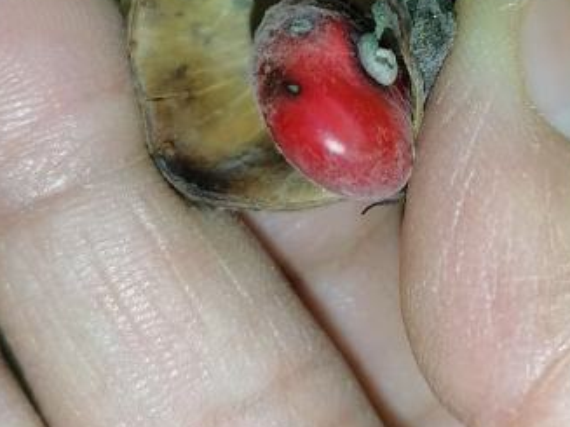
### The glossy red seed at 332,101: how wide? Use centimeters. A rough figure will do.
roughly 1 cm

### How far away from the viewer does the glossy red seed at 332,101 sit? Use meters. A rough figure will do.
roughly 0.16 m

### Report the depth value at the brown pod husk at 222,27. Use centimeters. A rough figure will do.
roughly 18 cm

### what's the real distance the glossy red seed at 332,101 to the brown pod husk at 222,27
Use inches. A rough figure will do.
roughly 1 in

